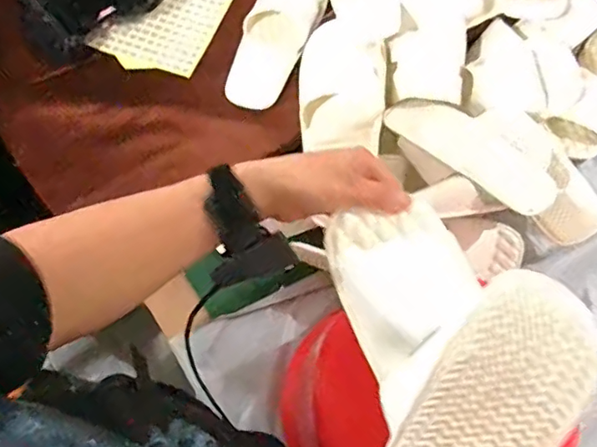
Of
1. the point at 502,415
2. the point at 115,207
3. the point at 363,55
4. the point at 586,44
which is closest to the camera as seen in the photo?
the point at 502,415

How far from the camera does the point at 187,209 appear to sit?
0.44m

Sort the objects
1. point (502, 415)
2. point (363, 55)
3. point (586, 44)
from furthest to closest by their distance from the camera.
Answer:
point (586, 44), point (363, 55), point (502, 415)

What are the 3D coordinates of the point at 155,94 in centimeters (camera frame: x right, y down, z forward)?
(-20.3, -18.1, 79.0)

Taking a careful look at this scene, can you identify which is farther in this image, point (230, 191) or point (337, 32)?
point (337, 32)

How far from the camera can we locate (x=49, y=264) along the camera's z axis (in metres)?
0.40

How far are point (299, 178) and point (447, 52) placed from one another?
444 mm

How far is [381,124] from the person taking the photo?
29.83 inches

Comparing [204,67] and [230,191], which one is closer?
[230,191]

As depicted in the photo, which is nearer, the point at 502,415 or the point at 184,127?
the point at 502,415

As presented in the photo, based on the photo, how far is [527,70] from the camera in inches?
32.90

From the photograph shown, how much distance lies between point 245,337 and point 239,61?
394mm

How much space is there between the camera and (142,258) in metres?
0.43

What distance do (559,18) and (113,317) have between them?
75.8 centimetres

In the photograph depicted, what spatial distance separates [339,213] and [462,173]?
32.0 cm

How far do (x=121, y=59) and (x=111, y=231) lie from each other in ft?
1.57

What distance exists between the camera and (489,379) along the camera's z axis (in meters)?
0.36

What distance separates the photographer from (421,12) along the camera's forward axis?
0.80 meters

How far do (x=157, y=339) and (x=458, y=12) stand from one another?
25.18 inches

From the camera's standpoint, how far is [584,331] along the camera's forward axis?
0.37 metres

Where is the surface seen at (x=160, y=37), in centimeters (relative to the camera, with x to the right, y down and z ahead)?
(-20.2, -27.0, 82.1)

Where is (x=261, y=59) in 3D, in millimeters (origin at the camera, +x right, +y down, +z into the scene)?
(-54, -231, 806)

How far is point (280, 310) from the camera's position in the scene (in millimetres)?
783
